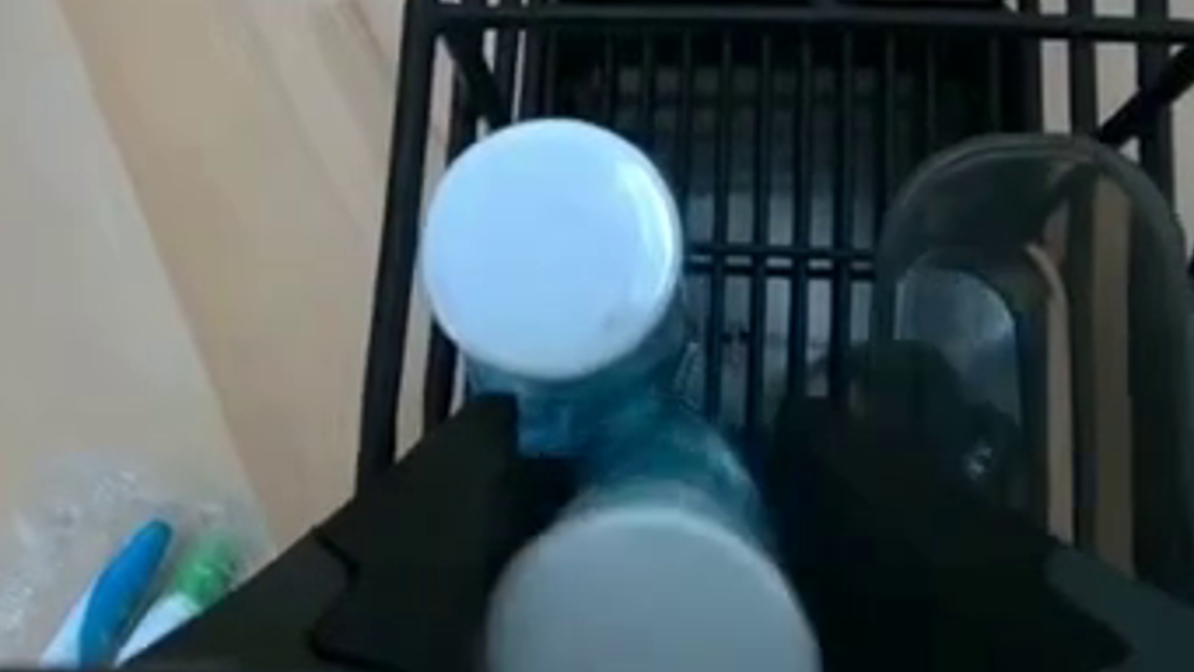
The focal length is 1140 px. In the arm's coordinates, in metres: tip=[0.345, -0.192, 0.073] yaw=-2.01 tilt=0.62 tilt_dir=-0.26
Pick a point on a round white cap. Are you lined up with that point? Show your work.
Round white cap: pixel (554, 260)
Going straight down, the gripper lands at: (652, 437)
Gap right in the picture ≈ -0.007 m
Gap up in the picture ≈ 0.012 m
Picture right, in the arm's axes = (cos(yaw), sin(yaw)) = (cos(-2.01), sin(-2.01)) = (-0.425, -0.905)
Picture up, in the arm's axes = (-sin(yaw), cos(yaw)) = (0.905, -0.425)
Move = gap right × picture right + gap up × picture up = -0.007 × (-0.425, -0.905) + 0.012 × (0.905, -0.425) = (0.014, 0.001) m
Goal = tip + move = (0.345, -0.192) + (0.014, 0.001) = (0.359, -0.191) m
Distance to move = √(0.014² + 0.001²) = 0.014 m
Lined up (within 0.02 m)? 0.014 < 0.02, so yes
